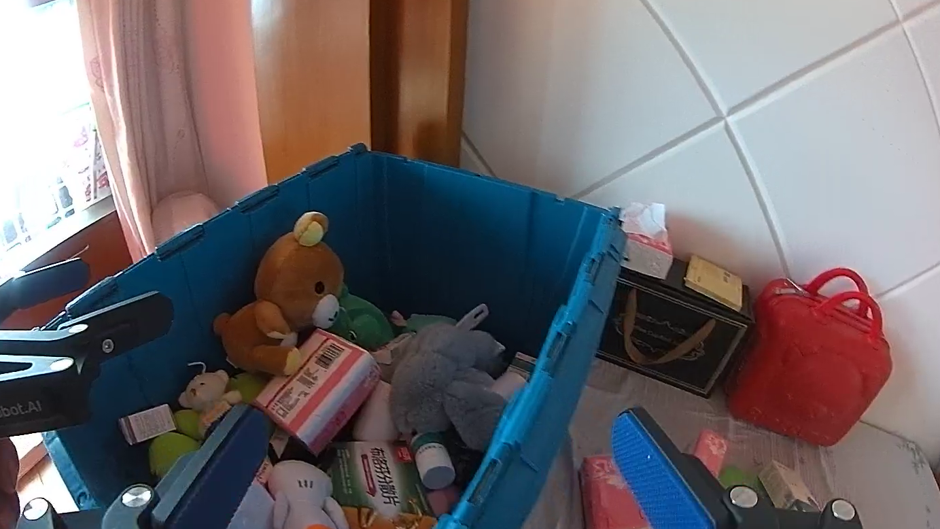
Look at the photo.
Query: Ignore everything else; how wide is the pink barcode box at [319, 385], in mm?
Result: I'd say 74 millimetres.
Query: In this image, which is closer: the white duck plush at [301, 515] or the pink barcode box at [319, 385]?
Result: The nearer one is the white duck plush.
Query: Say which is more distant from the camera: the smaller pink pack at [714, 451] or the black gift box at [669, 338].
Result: Looks like the black gift box.
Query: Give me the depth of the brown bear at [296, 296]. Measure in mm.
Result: It's about 439 millimetres away.
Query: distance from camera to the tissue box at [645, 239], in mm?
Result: About 561 millimetres from the camera.
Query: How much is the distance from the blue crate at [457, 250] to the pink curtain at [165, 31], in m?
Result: Roughly 1.182 metres in a straight line.
